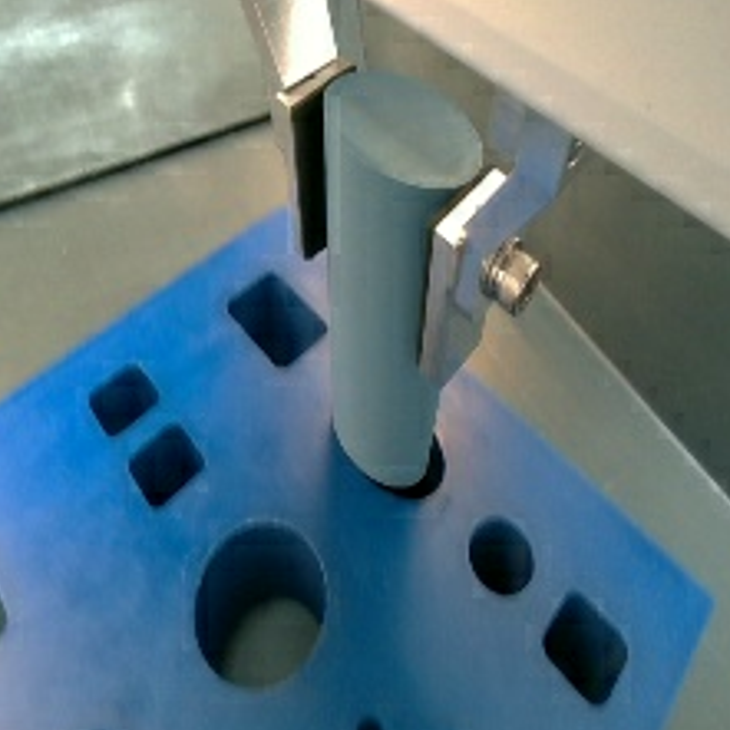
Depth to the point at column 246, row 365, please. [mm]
About 218 millimetres
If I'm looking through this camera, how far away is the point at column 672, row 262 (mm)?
About 261 millimetres
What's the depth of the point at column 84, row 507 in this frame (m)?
About 0.181 metres
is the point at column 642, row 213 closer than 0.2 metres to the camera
No
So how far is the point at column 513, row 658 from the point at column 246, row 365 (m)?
About 0.133 metres
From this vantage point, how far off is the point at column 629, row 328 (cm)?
About 28.4 centimetres
